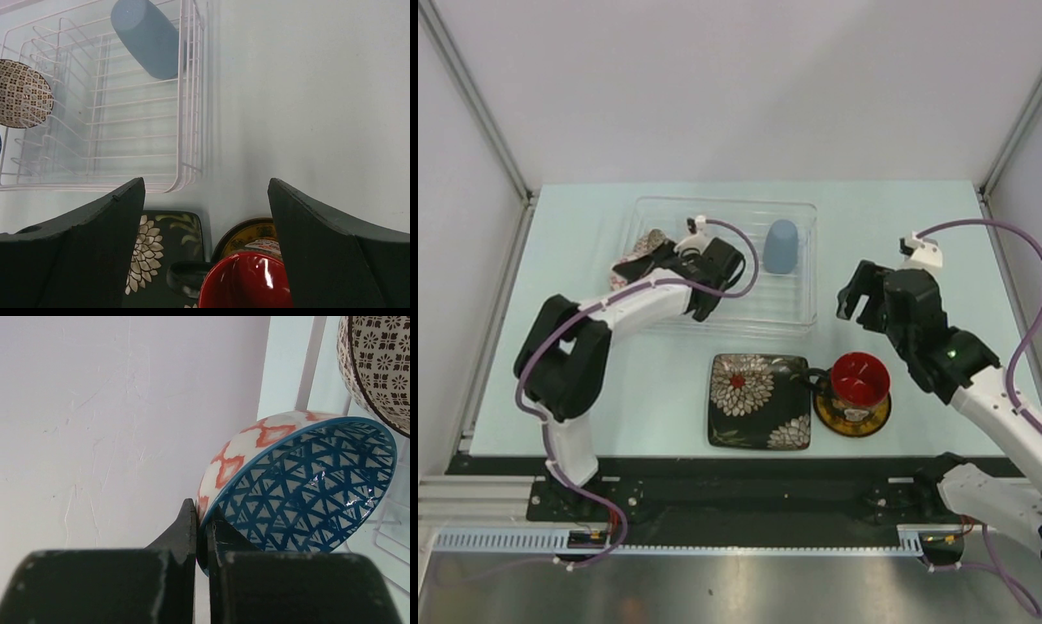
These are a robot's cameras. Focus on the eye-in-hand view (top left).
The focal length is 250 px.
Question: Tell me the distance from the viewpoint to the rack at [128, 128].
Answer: 0.431 metres

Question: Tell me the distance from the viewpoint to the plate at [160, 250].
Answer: 0.360 metres

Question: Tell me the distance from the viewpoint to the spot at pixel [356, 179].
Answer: 0.303 metres

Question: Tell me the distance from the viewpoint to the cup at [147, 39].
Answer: 0.322 metres

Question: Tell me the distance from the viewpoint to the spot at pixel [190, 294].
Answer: 0.240 metres

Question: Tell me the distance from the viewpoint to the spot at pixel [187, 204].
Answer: 0.370 metres

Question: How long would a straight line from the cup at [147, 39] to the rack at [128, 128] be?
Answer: 0.163 metres

